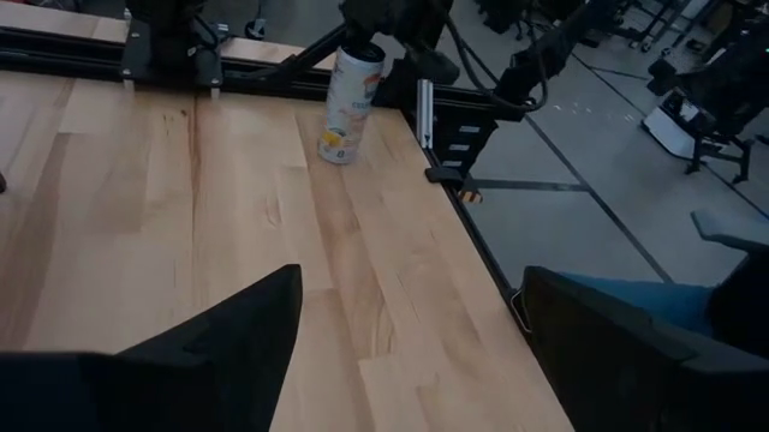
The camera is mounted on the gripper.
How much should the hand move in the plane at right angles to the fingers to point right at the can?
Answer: 1.9 inches to the left; 2.3 inches up
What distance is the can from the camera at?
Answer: 17.7 inches
